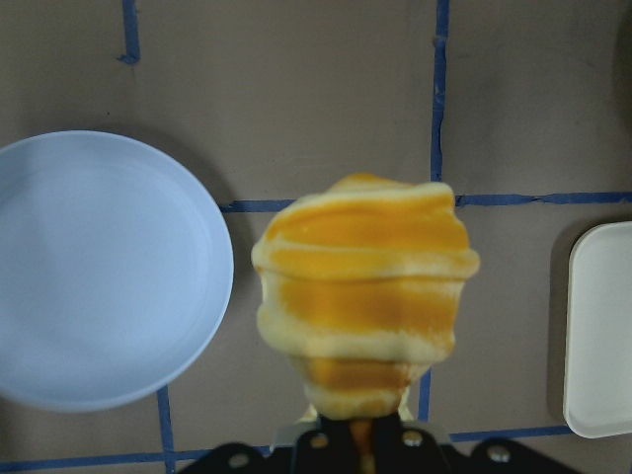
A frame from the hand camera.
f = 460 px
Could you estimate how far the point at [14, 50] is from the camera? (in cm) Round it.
About 34 centimeters.
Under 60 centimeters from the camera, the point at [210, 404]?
Yes.
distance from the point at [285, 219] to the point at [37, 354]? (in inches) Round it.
Best guess: 14 inches.
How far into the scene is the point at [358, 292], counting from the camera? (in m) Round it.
Approximately 0.12 meters.
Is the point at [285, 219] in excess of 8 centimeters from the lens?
Yes.
